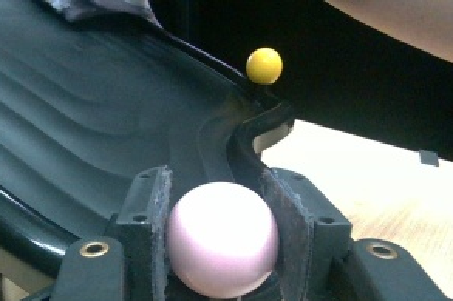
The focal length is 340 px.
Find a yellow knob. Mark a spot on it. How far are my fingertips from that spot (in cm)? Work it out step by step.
Where the fingertips would meet: at (218, 204), depth ~ 11.2 cm
Yellow knob: at (263, 65), depth ~ 29.5 cm
Ahead = object depth - fingertip depth = 29.5 - 11.2 = 18.3 cm
Right of the fingertips ~ 5.8 cm
Down from the fingertips ~ -11.2 cm
Total distance = sqrt(ahead**2 + right**2 + down**2) = sqrt(18.3**2 + 5.8**2 + (-11.2)**2) = 22.2 cm
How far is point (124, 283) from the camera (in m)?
0.064
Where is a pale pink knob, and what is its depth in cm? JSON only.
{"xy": [223, 238], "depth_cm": 8.7}
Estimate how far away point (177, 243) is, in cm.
9.0
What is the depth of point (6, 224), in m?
0.099
